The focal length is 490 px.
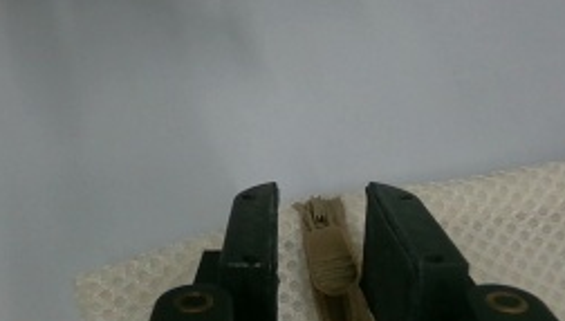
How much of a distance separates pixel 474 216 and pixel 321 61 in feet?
0.213

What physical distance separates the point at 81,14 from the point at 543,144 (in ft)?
0.483

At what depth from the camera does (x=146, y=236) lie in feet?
0.440

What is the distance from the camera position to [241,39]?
155mm

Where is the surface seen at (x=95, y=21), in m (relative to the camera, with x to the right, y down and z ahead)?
(-0.059, -0.044, 0.157)

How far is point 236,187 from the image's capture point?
0.455 feet

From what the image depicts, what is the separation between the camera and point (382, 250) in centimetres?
8.3

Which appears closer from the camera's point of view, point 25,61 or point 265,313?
point 265,313

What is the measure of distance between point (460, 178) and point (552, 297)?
4.1 centimetres

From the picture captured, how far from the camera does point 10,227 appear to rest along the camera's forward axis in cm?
13.5

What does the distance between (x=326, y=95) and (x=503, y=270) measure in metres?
0.069

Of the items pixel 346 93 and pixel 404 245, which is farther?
pixel 346 93

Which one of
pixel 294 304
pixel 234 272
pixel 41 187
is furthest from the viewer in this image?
pixel 41 187

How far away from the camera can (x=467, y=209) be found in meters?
0.121

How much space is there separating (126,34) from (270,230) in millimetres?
101

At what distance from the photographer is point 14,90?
0.149m

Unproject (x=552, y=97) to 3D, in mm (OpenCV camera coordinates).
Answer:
(82, -19, 148)

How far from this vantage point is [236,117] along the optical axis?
146 mm

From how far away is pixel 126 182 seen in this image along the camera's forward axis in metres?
0.139

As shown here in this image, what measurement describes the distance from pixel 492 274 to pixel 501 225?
13mm

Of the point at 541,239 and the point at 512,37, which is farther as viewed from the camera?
the point at 512,37

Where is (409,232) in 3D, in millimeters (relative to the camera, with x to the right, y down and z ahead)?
(20, 11, 77)

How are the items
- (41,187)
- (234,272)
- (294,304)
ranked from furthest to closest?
1. (41,187)
2. (294,304)
3. (234,272)
